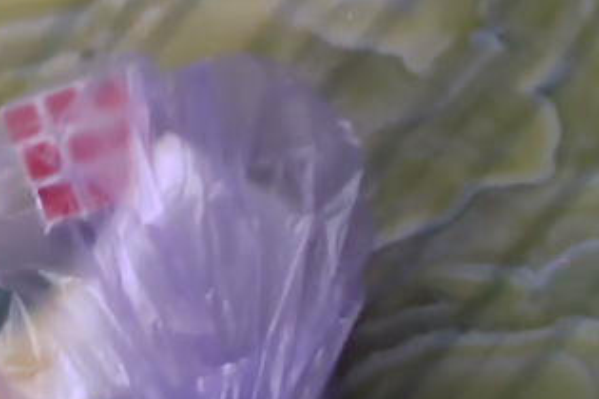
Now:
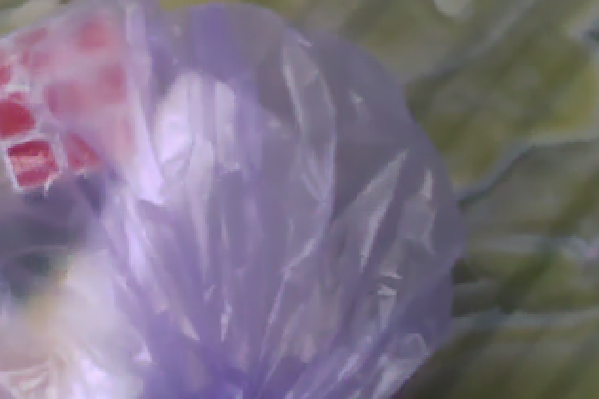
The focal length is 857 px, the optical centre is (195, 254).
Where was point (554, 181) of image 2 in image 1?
[504, 218]
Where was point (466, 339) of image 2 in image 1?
[425, 353]
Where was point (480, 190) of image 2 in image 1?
[439, 225]
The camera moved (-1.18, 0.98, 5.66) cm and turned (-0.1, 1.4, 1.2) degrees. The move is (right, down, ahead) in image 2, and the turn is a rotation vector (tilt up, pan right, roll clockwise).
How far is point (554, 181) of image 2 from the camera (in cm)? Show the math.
In image 1: (504, 218)
Lens distortion: small
Corrected for the turn = (504, 218) rotated by (0.1, -1.4, -1.2) degrees = (480, 211)
Shift in x = 480 - 554 = -74 px
Pixels from centre = 480 - 195 = 285 px
Depth = (focal length · move right - pixels from centre · move ahead) / shift = (857 · (-1.18) - 285 · 5.66) / (-74) = (-1011.26 - 1613.1) / (-74) = -2624.36 / (-74) = 35.5 cm
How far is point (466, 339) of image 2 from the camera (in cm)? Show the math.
In image 1: (425, 353)
Lens distortion: small
Corrected for the turn = (425, 353) rotated by (0.1, -1.4, -1.2) degrees = (405, 346)
Shift in x = 405 - 466 = -61 px
Pixels from centre = 405 - 195 = 210 px
Depth = (focal length · move right - pixels from centre · move ahead) / shift = (857 · (-1.18) - 210 · 5.66) / (-61) = (-1011.26 - 1188.6) / (-61) = -2199.86 / (-61) = 36.1 cm
